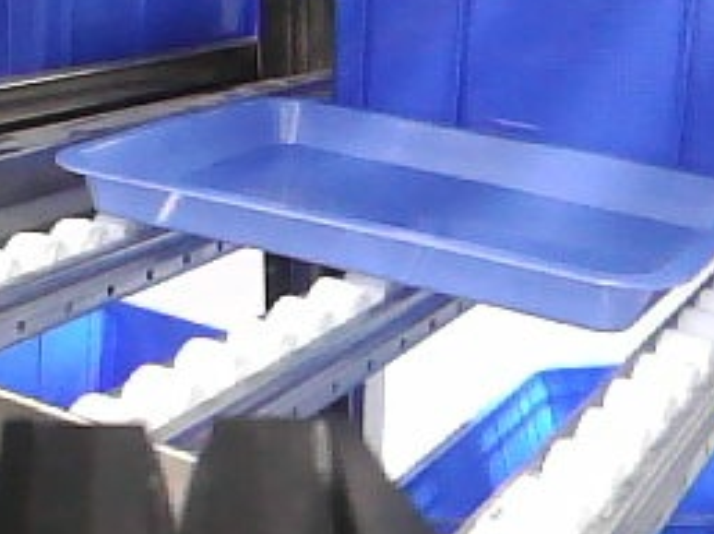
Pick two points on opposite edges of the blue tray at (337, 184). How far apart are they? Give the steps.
Real size ≈ 32.8 cm
Edges: (112, 135), (709, 265)
Apparent size = √((709 - 112)² + (265 - 135)²) = 611 px
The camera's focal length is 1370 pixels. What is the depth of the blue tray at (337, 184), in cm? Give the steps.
Depth = focal length · real size / apparent size = 1370 · 32.8 / 611 = 73.5 cm
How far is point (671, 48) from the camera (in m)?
0.77
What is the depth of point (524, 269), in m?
0.60
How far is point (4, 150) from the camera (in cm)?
76.2
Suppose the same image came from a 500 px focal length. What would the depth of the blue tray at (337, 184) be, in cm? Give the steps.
Depth = focal length · real size / apparent size = 500 · 32.8 / 611 = 26.8 cm
